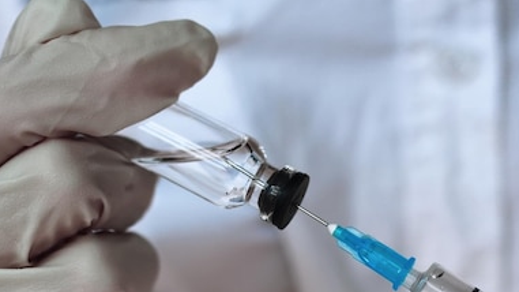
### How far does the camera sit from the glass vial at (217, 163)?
About 33.8 cm from the camera.

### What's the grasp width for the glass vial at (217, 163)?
About 2.0 cm, judging by the image.

